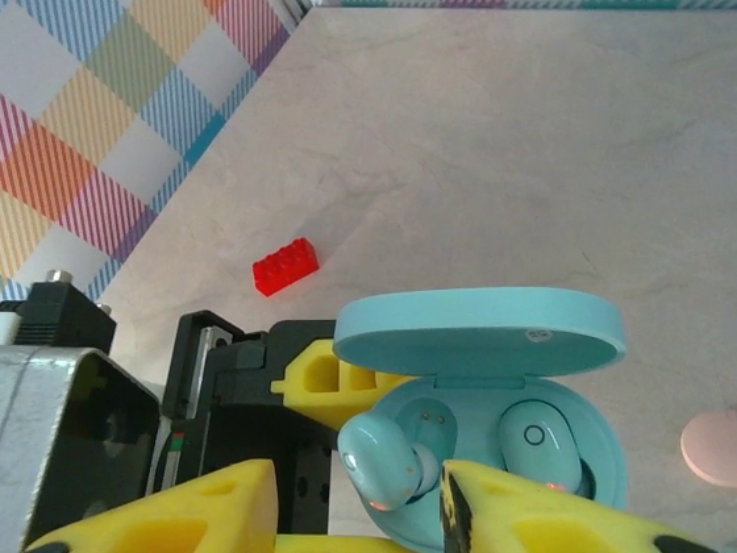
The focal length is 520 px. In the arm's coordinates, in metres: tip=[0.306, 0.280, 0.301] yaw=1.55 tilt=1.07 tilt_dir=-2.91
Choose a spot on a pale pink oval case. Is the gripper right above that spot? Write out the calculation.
Pale pink oval case: at (731, 448)
Where the gripper would land: (404, 507)
Gap right in the image: about 0.109 m
Gap up in the image: about 0.056 m
Image right, in the arm's axes = (cos(yaw), sin(yaw)) = (cos(1.55), sin(1.55)) = (0.021, 1.000)
Image up, in the arm's axes = (-sin(yaw), cos(yaw)) = (-1.000, 0.021)
Move = gap right * image right + gap up * image up = 0.109 * (0.021, 1.000) + 0.056 * (-1.000, 0.021) = (-0.054, 0.110) m
Target = tip + move = (0.306, 0.280) + (-0.054, 0.110) = (0.252, 0.390) m
Distance to move = sqrt((-0.054)^2 + 0.110^2) = 0.123 m
Lined up (within 0.02 m)? 0.123 >= 0.02, so no
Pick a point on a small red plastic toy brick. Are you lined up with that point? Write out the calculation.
Small red plastic toy brick: at (284, 266)
Where the gripper would land: (404, 507)
Gap right in the image: about -0.193 m
Gap up in the image: about 0.269 m
Image right, in the arm's axes = (cos(yaw), sin(yaw)) = (cos(1.55), sin(1.55)) = (0.021, 1.000)
Image up, in the arm's axes = (-sin(yaw), cos(yaw)) = (-1.000, 0.021)
Move = gap right * image right + gap up * image up = -0.193 * (0.021, 1.000) + 0.269 * (-1.000, 0.021) = (-0.273, -0.187) m
Target = tip + move = (0.306, 0.280) + (-0.273, -0.187) = (0.033, 0.093) m
Distance to move = sqrt((-0.273)^2 + (-0.187)^2) = 0.331 m
Lined up (within 0.02 m)? 0.331 >= 0.02, so no
